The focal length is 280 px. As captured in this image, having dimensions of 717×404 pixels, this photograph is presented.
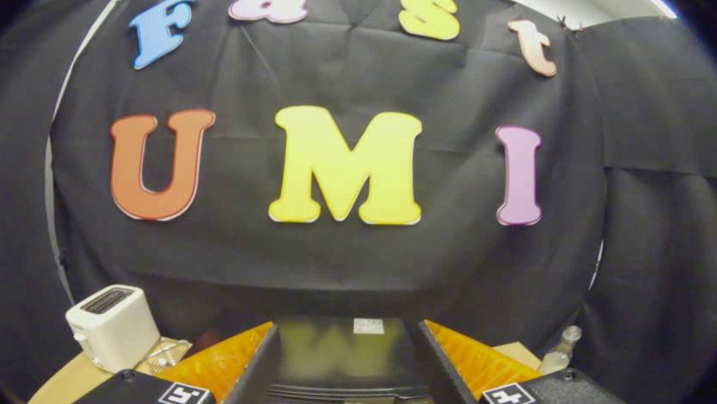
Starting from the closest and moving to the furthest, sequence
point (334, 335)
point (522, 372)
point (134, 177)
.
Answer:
point (522, 372), point (334, 335), point (134, 177)

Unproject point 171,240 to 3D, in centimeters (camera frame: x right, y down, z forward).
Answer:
(-44.6, 9.7, 55.1)

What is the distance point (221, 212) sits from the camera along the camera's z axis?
0.582m

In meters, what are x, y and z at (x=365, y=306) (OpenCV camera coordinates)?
(0.018, 0.285, 0.622)

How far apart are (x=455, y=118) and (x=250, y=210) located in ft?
1.857

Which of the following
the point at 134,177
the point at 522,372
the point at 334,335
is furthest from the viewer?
the point at 134,177

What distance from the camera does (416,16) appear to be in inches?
24.60

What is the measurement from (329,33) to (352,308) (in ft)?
2.658

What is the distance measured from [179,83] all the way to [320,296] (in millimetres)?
723

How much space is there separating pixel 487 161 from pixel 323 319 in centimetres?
57.7

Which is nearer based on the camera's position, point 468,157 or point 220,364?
point 220,364

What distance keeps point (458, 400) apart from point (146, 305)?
0.683m

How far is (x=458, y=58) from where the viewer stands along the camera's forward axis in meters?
0.653

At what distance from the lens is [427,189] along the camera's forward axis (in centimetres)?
65.5

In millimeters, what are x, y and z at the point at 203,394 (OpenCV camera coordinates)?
(-50, 71, 57)

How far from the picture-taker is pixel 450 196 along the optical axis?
0.658 metres

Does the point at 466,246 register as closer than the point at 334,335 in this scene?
No

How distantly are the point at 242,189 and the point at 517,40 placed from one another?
0.997 m

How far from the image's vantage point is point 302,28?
59.4 centimetres

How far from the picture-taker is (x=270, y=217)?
604 mm

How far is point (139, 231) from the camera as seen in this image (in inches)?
20.85

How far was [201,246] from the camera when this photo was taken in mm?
568

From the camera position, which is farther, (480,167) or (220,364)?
(480,167)
